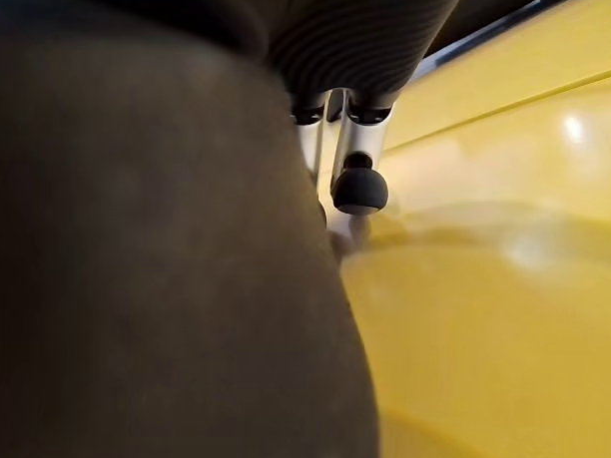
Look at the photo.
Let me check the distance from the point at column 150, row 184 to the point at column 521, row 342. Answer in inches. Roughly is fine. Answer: About 5in.
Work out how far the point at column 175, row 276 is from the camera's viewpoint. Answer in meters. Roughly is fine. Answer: About 0.04m.
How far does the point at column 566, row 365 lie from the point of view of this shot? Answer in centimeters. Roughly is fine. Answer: About 10cm.
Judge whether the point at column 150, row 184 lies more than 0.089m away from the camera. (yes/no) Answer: No.
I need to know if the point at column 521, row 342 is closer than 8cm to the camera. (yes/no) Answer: No.
